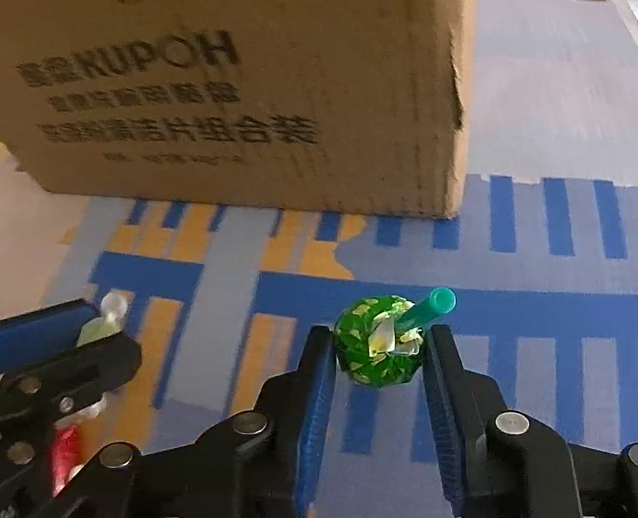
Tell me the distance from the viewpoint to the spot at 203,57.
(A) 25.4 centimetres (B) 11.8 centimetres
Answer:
(B) 11.8 centimetres
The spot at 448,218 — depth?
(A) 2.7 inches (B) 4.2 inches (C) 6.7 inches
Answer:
(C) 6.7 inches
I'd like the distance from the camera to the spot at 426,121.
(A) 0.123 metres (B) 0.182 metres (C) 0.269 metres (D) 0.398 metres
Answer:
(A) 0.123 metres
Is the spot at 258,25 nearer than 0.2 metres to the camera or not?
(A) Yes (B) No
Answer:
(A) Yes
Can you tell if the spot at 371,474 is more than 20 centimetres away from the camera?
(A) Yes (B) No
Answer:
(B) No
